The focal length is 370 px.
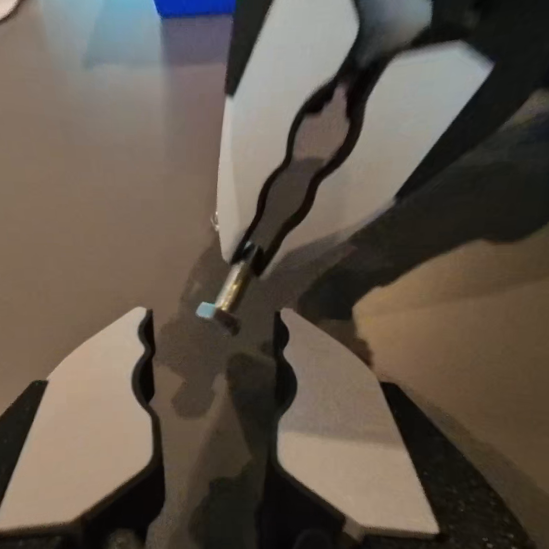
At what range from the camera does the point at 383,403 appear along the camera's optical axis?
0.290 ft

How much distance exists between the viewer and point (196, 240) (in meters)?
0.213

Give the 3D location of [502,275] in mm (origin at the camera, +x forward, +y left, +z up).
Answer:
(210, -110, -4)

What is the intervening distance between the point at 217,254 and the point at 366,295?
81 millimetres

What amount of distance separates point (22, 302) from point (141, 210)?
86 mm

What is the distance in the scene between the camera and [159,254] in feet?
0.675

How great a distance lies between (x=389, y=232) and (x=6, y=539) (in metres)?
0.212

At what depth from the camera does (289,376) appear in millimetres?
96

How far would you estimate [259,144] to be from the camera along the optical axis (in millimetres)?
134

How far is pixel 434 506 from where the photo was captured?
2.54 inches

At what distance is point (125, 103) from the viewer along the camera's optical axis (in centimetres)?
28.1

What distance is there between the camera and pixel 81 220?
217mm

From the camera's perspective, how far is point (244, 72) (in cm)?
12.8

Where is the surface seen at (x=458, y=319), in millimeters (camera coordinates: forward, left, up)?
(193, -85, -24)

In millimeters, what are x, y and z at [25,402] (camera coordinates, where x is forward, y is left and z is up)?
(73, 57, -29)
